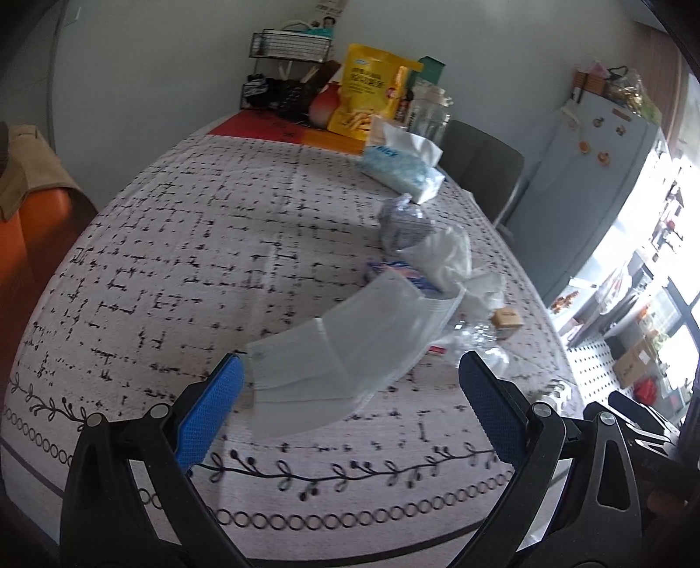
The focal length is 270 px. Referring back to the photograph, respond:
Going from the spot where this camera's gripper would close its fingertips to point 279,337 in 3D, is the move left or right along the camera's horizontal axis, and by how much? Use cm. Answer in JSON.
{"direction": "left", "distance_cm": 5.2}

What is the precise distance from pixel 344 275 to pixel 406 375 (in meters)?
0.118

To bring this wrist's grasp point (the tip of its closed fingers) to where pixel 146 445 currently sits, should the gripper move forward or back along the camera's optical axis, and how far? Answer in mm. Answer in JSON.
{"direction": "back", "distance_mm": 85}

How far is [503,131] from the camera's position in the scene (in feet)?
3.136

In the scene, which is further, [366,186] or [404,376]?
[366,186]

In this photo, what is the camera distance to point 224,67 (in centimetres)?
68.2

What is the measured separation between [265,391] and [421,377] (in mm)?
128

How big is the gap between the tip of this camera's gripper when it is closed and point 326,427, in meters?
0.076

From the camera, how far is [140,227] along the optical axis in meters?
0.240

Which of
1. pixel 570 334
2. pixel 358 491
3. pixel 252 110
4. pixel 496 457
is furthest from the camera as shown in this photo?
pixel 570 334

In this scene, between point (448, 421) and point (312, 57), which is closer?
point (448, 421)

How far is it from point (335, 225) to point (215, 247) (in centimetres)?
15.2

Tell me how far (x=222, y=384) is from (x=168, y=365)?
4.41 inches

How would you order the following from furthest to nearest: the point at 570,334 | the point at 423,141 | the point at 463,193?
1. the point at 570,334
2. the point at 463,193
3. the point at 423,141

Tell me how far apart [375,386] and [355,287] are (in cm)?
10.9

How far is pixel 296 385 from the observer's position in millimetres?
176

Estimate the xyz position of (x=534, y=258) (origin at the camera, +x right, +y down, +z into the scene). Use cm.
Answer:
(93.5, -10.7, 112.1)

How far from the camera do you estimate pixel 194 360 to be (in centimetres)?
16.8

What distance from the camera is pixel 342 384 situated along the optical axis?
188mm

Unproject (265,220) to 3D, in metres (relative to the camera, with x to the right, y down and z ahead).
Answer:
(-0.100, -0.071, 0.307)

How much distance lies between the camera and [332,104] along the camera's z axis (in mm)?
644

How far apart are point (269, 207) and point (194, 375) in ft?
0.765

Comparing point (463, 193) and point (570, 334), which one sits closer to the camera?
point (463, 193)

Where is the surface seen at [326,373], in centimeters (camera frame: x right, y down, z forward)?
(-1.7, 6.8, 18.8)

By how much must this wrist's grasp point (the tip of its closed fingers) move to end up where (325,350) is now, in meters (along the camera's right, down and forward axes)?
(-0.017, 0.018, 0.065)

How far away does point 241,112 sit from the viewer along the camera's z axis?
27.43 inches

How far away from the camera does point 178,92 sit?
69.8 cm
